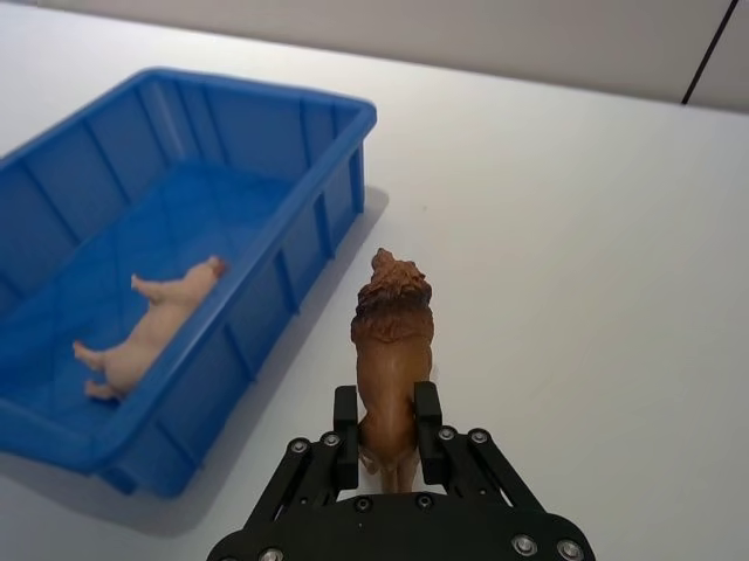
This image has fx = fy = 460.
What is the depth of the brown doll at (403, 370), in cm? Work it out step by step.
Physical size ≈ 2.8 cm
Edges: (356, 370), (431, 370)
Size in the image = 431 - 356 = 75 px
Distance from the camera = focal length · physical size / size in the image = 460 · 2.8 / 75 = 17.2 cm
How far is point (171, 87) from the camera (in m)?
0.32
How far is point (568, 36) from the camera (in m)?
0.41
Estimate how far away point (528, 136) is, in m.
0.38
